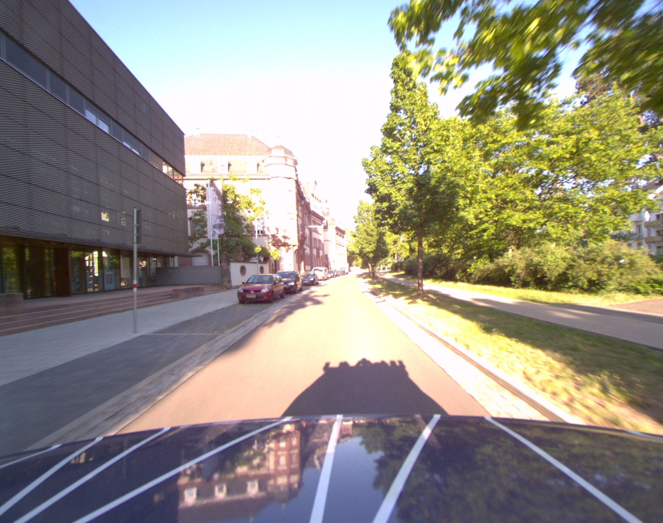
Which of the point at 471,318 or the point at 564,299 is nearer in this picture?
the point at 471,318

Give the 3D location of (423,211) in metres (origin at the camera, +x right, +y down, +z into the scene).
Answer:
(3.95, -2.14, 12.24)

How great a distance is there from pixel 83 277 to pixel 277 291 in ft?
35.2

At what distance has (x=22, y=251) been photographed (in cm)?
1268

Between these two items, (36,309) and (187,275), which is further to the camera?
(187,275)

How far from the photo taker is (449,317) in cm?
856

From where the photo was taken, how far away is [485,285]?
17359 millimetres

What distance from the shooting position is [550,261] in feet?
37.5

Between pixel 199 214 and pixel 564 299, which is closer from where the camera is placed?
pixel 564 299

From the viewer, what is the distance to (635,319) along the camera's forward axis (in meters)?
6.82

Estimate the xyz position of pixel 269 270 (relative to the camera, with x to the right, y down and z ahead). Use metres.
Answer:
(-7.44, 1.10, 34.92)

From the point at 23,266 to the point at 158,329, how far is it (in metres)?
9.15

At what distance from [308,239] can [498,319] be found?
56.5 metres

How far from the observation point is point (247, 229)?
110 ft

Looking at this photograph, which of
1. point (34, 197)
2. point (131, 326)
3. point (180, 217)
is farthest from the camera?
point (180, 217)

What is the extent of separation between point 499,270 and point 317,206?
6078cm

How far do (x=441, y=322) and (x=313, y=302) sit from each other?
7.30 metres

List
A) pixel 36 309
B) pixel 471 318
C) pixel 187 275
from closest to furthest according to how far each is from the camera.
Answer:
1. pixel 471 318
2. pixel 36 309
3. pixel 187 275

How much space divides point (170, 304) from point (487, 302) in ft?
49.1

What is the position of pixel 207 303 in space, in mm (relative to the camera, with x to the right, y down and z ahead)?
(-6495, 2209, 15252)

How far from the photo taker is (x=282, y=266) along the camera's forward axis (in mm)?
40738

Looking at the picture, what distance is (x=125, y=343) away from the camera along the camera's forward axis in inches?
276

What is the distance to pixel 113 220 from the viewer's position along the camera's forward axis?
686 inches
